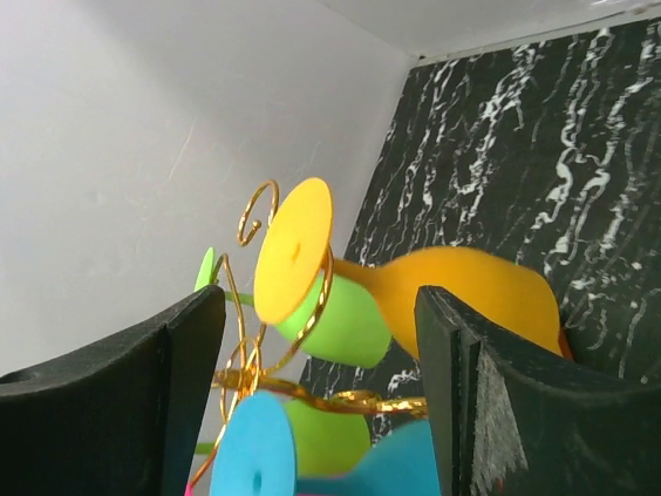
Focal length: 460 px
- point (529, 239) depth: 516 millimeters
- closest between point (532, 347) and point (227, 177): Point (532, 347)
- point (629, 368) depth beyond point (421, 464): 170 millimeters
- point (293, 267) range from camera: 222 millimeters
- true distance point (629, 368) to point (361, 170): 566 millimeters
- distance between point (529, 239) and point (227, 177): 477 millimeters
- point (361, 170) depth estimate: 857 millimeters
